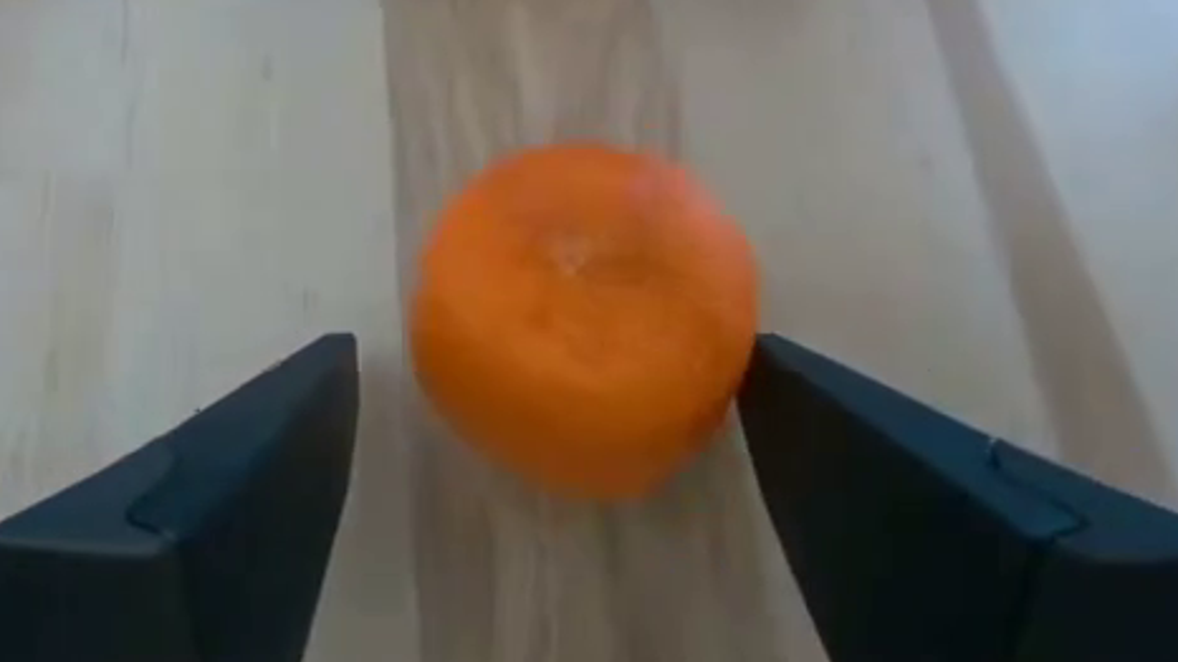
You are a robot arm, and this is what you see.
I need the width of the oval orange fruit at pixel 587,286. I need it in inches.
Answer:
1.6in
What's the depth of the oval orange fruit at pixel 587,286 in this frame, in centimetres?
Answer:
9.9cm
